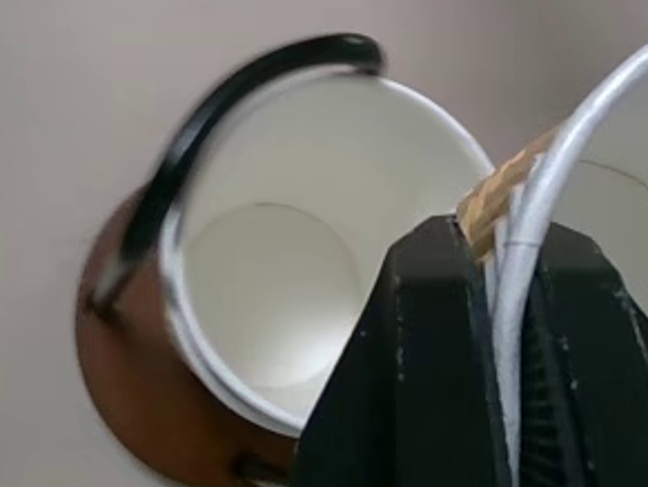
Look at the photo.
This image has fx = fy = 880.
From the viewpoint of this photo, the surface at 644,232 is 13.4 cm away.
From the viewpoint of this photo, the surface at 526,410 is 7.1 cm away.
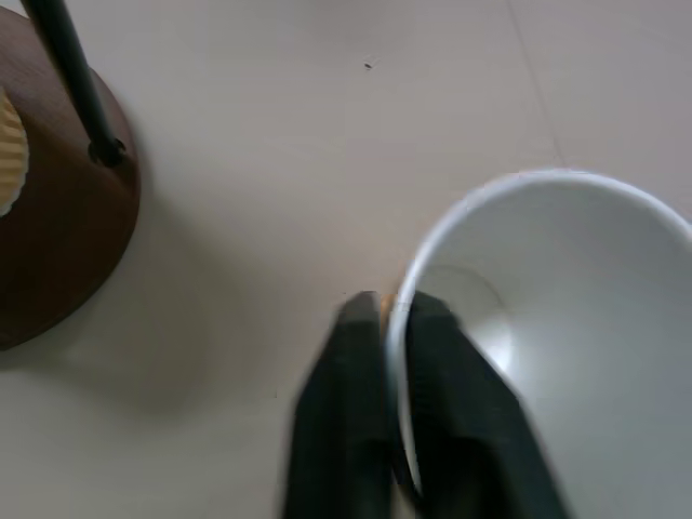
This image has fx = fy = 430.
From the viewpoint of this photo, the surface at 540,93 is 21.8 cm away.
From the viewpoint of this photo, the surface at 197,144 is 15.7 cm away.
